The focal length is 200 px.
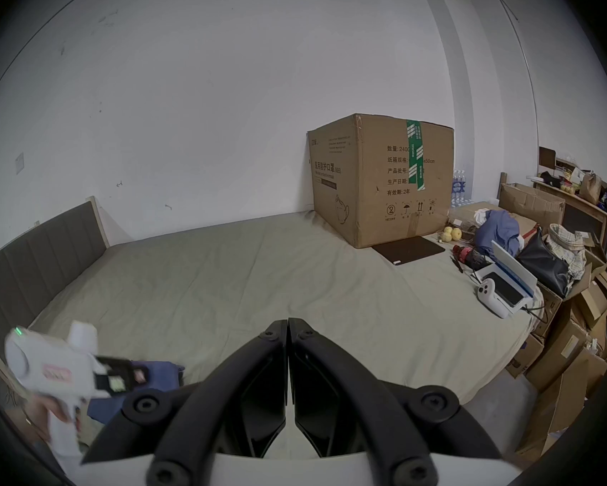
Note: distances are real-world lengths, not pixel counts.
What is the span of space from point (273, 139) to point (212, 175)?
0.41m

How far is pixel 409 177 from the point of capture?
70.4 cm

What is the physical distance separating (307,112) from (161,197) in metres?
1.05

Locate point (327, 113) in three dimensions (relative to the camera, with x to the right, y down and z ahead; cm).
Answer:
(15.8, -79.3, 107.7)

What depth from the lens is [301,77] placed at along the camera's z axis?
3.089 ft

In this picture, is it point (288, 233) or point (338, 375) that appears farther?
point (288, 233)

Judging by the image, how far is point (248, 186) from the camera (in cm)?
115.6

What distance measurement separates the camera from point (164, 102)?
804mm

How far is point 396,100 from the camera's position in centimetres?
112.1

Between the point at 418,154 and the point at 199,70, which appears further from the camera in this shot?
the point at 199,70

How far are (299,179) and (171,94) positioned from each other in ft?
3.19

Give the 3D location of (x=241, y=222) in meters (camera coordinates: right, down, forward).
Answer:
(-0.366, -0.119, 1.165)

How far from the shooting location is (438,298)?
0.48 metres

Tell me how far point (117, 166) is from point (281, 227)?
1.15m

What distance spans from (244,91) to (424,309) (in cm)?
130.4

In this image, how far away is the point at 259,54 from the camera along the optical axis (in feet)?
2.69

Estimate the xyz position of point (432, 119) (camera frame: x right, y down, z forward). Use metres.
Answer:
(1.079, -0.993, 1.249)

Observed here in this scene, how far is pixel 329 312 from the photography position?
0.49m

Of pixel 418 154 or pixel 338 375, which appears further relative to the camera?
pixel 418 154

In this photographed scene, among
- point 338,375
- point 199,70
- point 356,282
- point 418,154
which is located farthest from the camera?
point 199,70

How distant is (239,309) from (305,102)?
115.2 centimetres

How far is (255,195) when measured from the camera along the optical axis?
3.898ft

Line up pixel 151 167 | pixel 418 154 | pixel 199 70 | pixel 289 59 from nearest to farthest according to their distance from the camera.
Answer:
1. pixel 418 154
2. pixel 199 70
3. pixel 289 59
4. pixel 151 167
